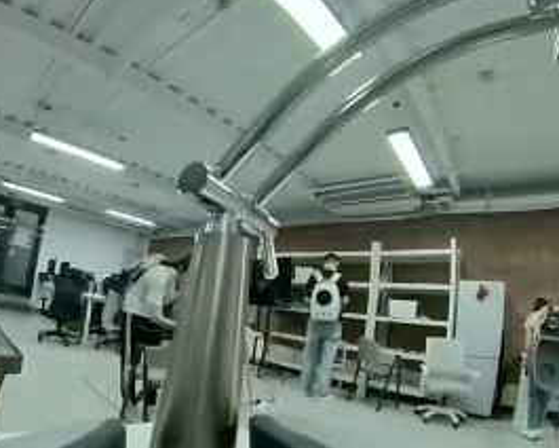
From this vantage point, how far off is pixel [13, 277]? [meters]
3.7 metres
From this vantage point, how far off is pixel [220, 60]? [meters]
2.5 metres
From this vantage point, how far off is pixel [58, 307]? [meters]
3.6 metres
